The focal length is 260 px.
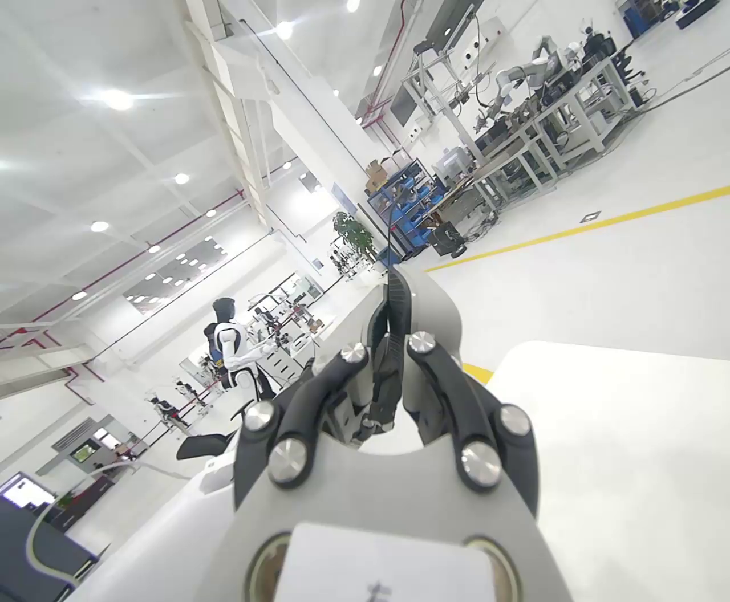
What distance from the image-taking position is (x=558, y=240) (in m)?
2.13

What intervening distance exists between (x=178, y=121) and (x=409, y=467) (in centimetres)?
628.8

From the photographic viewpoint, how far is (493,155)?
362.7cm

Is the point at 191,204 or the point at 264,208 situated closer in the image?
the point at 191,204

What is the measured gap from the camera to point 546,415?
1.261 ft

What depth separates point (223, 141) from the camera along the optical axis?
17.909ft

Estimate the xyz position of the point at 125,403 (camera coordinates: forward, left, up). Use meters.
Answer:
(5.128, 5.274, -2.461)

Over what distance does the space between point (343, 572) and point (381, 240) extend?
17.588ft

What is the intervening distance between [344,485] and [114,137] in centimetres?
587.1

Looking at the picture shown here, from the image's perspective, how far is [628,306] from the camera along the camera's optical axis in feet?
4.04

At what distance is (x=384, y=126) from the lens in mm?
6940

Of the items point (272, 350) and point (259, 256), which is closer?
point (272, 350)

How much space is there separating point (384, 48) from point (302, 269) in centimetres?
578.8

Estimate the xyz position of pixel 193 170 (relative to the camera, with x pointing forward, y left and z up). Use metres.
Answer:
(5.428, 4.125, 2.372)

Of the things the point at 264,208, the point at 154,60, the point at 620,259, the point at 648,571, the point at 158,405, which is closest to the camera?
the point at 648,571

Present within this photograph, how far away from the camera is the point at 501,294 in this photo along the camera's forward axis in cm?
207.9

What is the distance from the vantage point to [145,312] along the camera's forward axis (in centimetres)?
568.5

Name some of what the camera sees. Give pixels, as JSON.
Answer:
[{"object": "zip tie", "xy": [389, 240]}]
